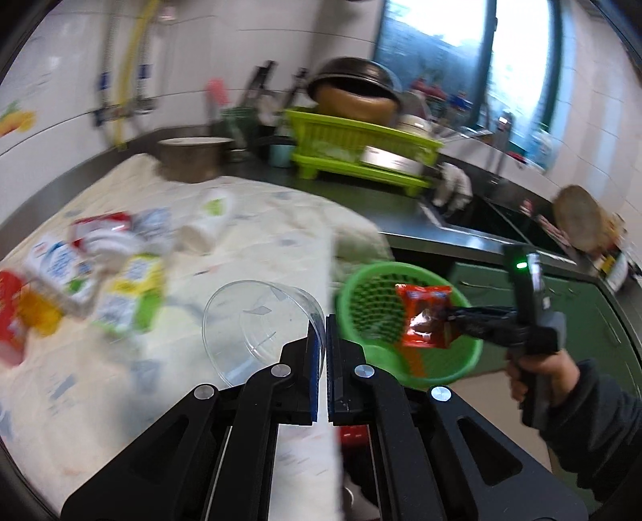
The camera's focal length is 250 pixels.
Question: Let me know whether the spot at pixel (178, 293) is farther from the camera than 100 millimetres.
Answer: Yes

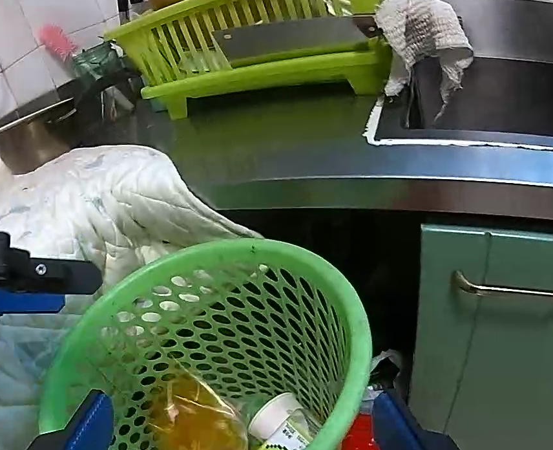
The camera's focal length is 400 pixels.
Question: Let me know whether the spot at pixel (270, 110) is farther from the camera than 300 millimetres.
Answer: Yes

